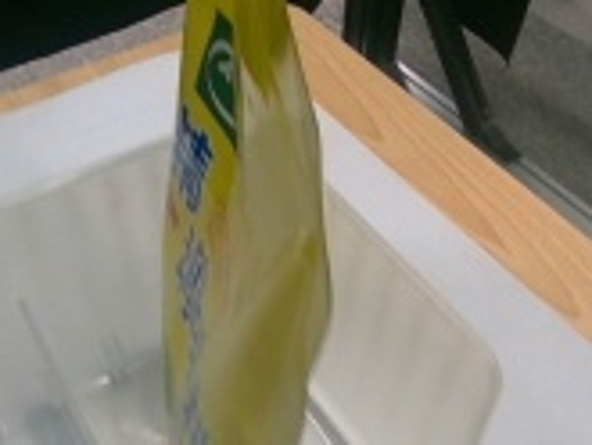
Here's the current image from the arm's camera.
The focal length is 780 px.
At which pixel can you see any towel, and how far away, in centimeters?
not in view
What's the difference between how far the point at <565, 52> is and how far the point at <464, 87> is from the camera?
22.7 cm
